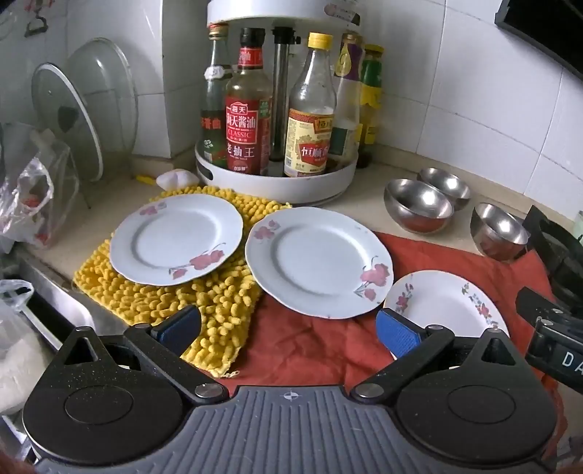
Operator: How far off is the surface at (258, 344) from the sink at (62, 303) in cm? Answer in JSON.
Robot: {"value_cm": 25.5}
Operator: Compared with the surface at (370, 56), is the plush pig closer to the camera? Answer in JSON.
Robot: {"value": null}
